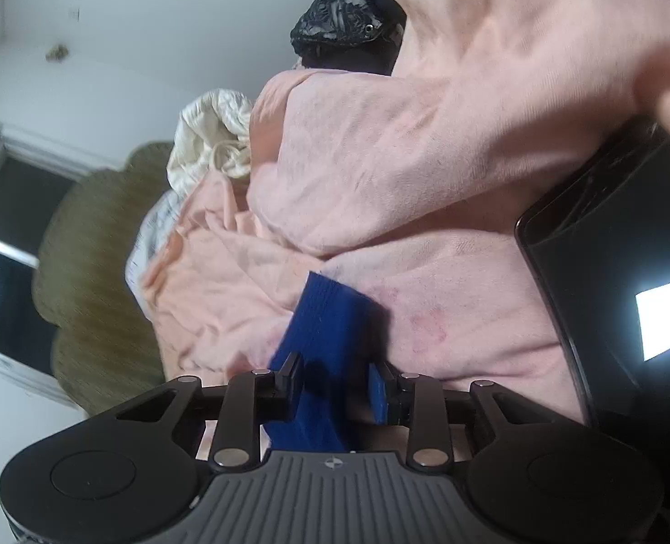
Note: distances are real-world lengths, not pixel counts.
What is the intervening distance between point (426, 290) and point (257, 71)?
2.046m

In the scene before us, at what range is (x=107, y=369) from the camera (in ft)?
3.956

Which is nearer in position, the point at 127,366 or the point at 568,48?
the point at 568,48

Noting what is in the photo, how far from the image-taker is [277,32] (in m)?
1.469

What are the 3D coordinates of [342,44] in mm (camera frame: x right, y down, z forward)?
(11, -289, 361)

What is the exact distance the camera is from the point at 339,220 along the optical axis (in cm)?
15.3

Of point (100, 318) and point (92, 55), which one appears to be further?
point (92, 55)

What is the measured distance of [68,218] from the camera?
1.250 metres

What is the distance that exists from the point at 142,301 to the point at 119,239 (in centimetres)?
100.1

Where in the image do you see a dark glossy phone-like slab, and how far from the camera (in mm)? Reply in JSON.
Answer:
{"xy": [609, 271], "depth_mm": 71}

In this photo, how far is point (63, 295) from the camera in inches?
46.09

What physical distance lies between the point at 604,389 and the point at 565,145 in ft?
0.229

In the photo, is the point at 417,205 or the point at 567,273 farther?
the point at 417,205

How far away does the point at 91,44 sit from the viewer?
1362 mm

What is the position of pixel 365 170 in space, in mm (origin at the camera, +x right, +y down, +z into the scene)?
(13, -42, 136)

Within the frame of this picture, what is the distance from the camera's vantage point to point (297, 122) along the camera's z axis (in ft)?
0.626

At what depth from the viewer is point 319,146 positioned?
0.555ft

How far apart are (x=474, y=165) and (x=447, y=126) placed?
0.051ft
